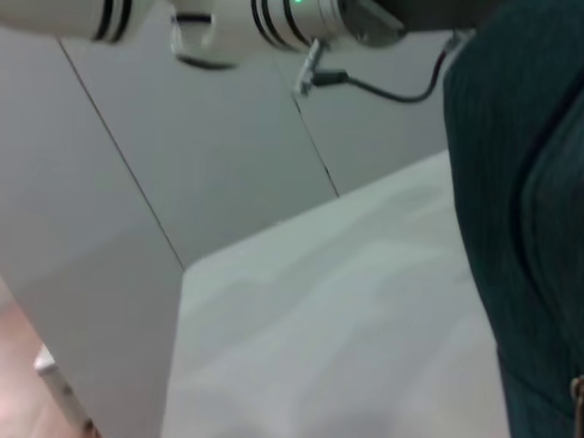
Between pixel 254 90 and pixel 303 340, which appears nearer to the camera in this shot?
pixel 303 340

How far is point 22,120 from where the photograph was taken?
1.450 metres

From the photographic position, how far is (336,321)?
0.486m

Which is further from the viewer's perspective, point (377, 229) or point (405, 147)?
point (405, 147)

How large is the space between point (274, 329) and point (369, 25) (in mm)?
238

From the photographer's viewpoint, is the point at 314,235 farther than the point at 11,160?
No

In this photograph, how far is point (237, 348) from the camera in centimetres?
50.9

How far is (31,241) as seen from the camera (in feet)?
5.142

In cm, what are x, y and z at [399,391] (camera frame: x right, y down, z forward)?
(5.6, 9.1, 38.4)

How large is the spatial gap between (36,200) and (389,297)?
3.952ft

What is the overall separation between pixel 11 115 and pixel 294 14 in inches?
47.22

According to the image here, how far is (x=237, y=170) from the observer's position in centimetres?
150.7

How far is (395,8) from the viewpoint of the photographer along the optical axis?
343mm

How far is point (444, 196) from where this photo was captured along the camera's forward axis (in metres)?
0.614

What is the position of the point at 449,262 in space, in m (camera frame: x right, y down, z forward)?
(0.108, 0.030, 0.498)

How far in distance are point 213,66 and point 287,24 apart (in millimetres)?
105

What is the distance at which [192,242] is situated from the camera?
1572 millimetres

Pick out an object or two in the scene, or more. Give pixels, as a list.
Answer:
- bag [581, 217]
